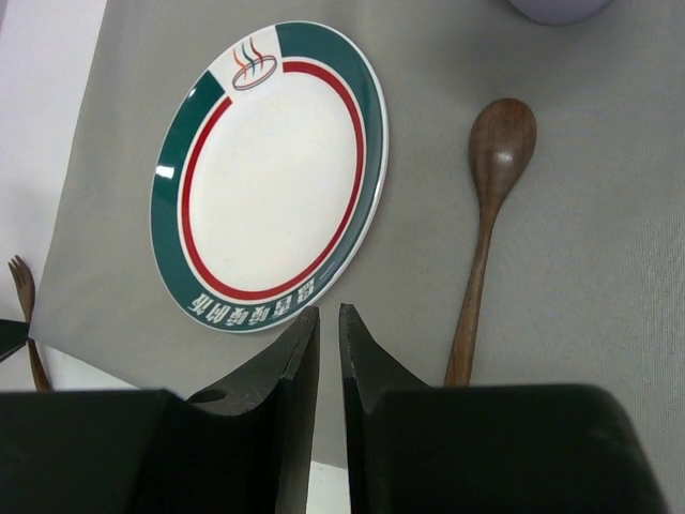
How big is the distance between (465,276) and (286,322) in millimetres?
108

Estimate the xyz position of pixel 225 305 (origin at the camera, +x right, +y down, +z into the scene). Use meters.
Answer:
(-0.076, 0.029, 0.271)

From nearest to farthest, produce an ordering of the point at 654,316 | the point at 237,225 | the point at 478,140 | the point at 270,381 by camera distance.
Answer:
the point at 270,381
the point at 654,316
the point at 478,140
the point at 237,225

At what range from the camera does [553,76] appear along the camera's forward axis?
21.1 cm

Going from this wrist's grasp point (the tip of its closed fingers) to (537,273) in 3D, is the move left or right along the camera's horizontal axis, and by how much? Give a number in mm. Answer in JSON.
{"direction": "right", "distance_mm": 99}

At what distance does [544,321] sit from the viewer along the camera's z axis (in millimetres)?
200

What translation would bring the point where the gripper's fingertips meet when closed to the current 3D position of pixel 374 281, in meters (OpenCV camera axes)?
(0.022, -0.007, 0.092)

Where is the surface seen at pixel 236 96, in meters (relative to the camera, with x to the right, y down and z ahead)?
(-0.079, -0.118, 0.305)

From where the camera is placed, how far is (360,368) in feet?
0.29

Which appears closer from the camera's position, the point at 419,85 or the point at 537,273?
the point at 537,273

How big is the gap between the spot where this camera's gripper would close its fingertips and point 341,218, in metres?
0.10

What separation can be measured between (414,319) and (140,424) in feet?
0.67

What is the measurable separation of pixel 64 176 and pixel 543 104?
42.9 cm

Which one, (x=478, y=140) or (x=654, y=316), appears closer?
(x=654, y=316)

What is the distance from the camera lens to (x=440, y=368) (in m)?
0.22

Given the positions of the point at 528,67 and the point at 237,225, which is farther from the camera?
the point at 237,225

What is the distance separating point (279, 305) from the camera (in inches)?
9.66

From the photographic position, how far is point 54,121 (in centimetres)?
44.0

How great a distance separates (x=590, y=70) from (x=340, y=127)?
0.436 ft

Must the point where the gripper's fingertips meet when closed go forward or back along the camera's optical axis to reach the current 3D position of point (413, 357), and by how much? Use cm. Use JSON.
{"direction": "forward", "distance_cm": 7.7}

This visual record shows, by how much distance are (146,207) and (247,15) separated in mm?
170

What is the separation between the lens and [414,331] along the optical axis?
228 mm

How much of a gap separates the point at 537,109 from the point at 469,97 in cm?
3.7

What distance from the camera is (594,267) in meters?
0.19

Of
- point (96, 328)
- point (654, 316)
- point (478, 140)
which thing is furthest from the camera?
point (96, 328)

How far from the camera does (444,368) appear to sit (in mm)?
219

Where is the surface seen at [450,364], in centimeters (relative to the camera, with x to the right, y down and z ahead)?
(5.4, 5.3, 21.6)
